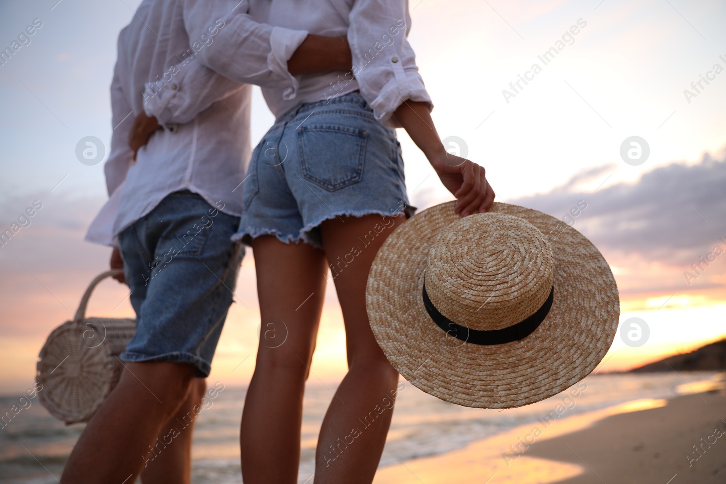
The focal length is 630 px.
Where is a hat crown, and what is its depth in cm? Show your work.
Position in the image: (488, 271)
Endpoints: (426, 284), (552, 258)
Size in pixels = √((552 − 426)² + (284 − 258)²) = 129 px
True size ≈ 19.1 cm
Depth = focal length × true size ÷ size in pixels = 630 × 19.1 ÷ 129 = 93.3 cm
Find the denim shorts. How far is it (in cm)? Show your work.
Position in the image: (179, 279)
Endpoints: (172, 360), (188, 192)
Size in pixels = √((188 − 172)² + (360 − 192)²) = 169 px
True size ≈ 31.6 cm
Depth = focal length × true size ÷ size in pixels = 630 × 31.6 ÷ 169 = 117.8 cm
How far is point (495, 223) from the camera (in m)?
0.960
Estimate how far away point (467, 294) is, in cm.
91.3
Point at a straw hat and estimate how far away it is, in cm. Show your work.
Position in the image: (492, 304)
Endpoints: (366, 291), (616, 317)
Size in pixels = √((616 − 366)² + (317 − 291)²) = 251 px
True size ≈ 37.9 cm
Depth = focal length × true size ÷ size in pixels = 630 × 37.9 ÷ 251 = 95.1 cm
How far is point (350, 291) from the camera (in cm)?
99.1
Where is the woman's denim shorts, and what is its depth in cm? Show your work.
Position in the image: (321, 172)
Endpoints: (234, 236), (394, 134)
Size in pixels = √((394 − 234)² + (236 − 134)²) = 190 px
True size ≈ 30.3 cm
Depth = focal length × true size ÷ size in pixels = 630 × 30.3 ÷ 190 = 100.5 cm
